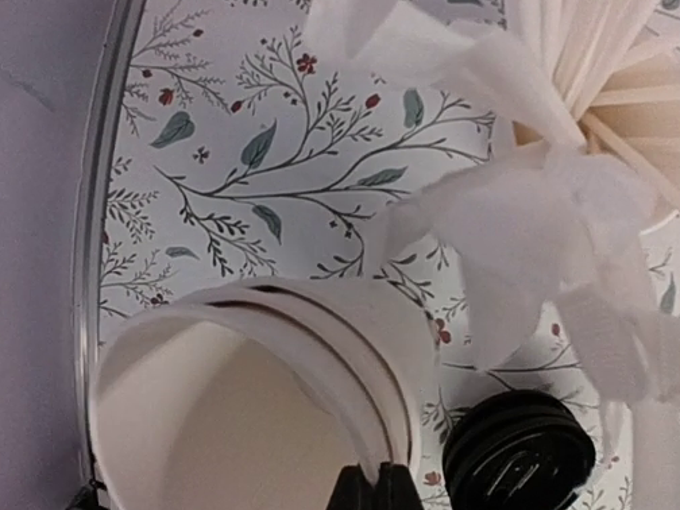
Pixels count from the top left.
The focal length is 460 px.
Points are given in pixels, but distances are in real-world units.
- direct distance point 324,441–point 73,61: 32 cm
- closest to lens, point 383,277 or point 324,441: point 324,441
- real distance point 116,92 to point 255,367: 23 cm
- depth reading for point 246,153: 28 cm
